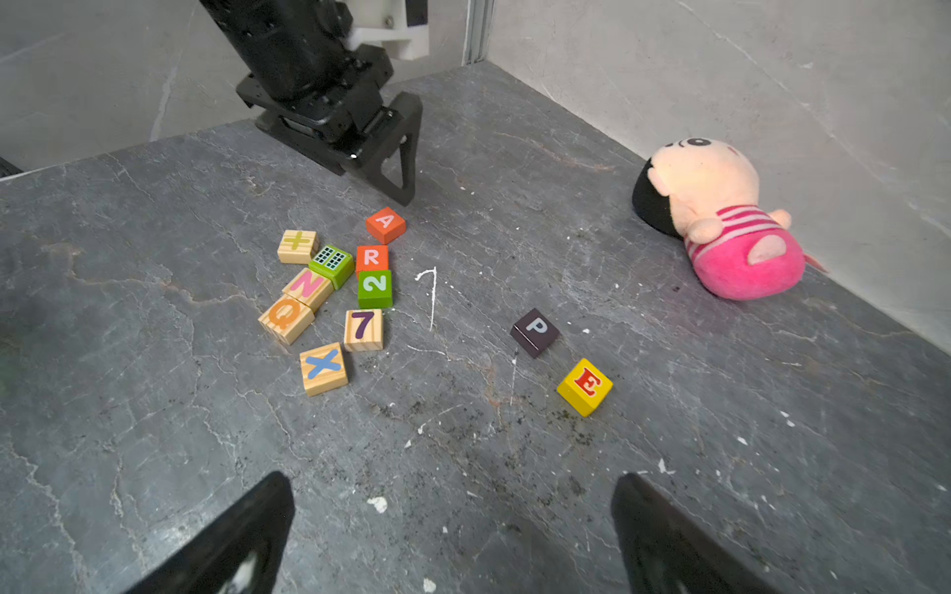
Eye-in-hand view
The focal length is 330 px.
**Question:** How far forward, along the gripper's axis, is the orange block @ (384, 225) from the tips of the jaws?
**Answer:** Looks like 27.0 centimetres.

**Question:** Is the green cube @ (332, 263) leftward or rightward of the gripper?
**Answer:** Left!

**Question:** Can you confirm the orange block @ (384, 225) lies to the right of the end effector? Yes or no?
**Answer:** No

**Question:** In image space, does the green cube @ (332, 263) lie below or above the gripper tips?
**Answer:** In the photo, the green cube @ (332, 263) is above the gripper tips.

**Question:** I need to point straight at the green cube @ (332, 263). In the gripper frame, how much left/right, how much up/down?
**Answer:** It's 11.6 centimetres left and 2.1 centimetres down.

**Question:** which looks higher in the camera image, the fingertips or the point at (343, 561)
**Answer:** The fingertips are higher in the camera image.

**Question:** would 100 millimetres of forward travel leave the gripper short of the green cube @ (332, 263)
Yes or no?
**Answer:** Yes

